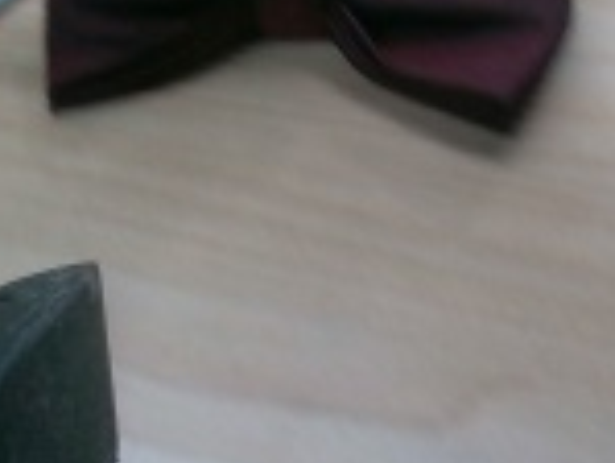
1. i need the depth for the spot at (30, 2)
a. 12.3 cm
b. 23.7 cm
b.
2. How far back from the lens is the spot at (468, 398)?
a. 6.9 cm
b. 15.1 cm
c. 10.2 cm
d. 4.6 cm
b.
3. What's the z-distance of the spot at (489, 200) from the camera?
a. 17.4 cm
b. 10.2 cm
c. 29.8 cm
a.
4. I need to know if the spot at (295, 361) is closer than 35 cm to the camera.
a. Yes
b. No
a.
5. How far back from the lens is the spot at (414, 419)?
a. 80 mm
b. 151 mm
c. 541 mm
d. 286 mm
b.
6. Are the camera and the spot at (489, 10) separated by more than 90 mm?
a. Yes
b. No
a.
